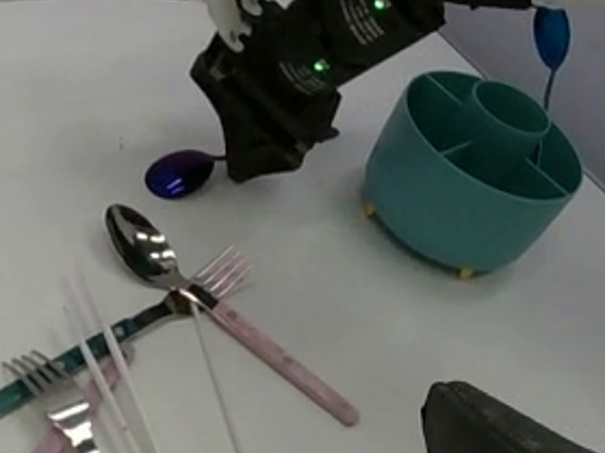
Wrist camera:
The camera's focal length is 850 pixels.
**Question:** Which image half, left or right, should the arm drop a lid in so it is on the other side from the teal cup?
**Answer:** left

**Question:** Scanning sideways across the image, starting from which edge, left or right, would the teal cup turn up later?
**Answer:** left

